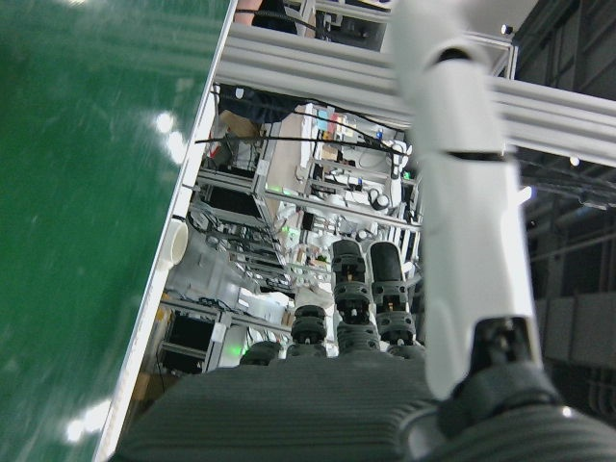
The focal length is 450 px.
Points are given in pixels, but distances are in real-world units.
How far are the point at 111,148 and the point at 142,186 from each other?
4.0cm

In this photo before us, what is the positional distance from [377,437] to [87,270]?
0.576 feet

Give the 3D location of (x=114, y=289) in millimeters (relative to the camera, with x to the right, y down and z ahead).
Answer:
(-109, 31, 248)

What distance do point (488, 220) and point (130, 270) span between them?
0.701 feet

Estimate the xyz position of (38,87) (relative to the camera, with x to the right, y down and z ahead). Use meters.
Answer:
(-0.097, -0.053, 0.159)

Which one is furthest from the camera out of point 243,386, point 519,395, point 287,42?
point 287,42

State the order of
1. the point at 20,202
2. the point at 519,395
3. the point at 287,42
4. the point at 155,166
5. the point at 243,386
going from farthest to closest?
the point at 287,42 > the point at 155,166 > the point at 20,202 > the point at 243,386 > the point at 519,395

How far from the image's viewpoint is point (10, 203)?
0.524 feet

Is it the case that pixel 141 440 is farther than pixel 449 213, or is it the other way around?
pixel 449 213

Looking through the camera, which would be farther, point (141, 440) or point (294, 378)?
point (294, 378)

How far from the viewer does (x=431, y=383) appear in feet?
0.370

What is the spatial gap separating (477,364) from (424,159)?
6.4 centimetres

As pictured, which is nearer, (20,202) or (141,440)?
(141,440)

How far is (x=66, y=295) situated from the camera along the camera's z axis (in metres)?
0.207

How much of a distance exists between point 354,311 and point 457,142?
4.68 inches

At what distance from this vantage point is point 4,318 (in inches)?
6.73

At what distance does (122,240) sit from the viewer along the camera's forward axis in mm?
246

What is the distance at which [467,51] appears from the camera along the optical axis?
191mm

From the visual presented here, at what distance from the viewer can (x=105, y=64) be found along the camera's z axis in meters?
0.195

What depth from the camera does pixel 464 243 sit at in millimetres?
114

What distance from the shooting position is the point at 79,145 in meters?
0.191

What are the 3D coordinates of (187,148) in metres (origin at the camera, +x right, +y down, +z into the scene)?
(-0.084, -0.059, 0.309)

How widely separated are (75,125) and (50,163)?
20 millimetres
